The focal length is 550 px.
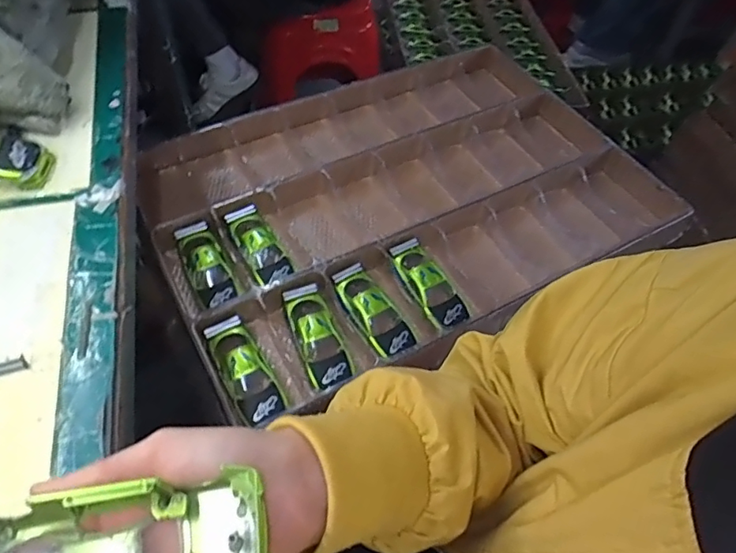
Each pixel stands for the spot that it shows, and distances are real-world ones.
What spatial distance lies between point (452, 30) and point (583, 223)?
1.112m

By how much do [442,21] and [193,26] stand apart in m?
0.749

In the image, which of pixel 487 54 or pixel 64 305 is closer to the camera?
pixel 64 305

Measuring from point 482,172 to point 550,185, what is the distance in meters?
0.102

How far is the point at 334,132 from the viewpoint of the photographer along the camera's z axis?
85.2 centimetres

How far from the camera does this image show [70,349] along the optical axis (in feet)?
1.358

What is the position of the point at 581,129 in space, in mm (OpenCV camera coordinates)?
(328, -226, 850)

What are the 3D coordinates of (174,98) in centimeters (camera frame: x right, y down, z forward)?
(-44.3, -40.7, 126.3)

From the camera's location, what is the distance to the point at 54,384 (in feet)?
1.302

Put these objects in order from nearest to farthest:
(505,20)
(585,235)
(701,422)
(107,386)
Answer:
(701,422) → (107,386) → (585,235) → (505,20)

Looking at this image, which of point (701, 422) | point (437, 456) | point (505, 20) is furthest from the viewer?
point (505, 20)

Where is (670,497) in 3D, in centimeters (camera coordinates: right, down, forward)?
(11.4, 8.3, 20.7)

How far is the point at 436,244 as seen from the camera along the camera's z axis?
2.344 ft

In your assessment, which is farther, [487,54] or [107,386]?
[487,54]

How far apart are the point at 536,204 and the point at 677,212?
174 mm

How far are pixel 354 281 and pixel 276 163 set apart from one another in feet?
0.835

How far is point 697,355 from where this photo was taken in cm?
22.8

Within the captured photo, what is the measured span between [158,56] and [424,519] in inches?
45.33

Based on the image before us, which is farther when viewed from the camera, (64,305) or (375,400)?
(64,305)

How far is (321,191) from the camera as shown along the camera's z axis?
2.524 feet

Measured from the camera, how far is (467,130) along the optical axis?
83.7 centimetres

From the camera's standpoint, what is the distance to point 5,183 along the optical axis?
19.97 inches

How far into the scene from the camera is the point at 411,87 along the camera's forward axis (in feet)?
3.039
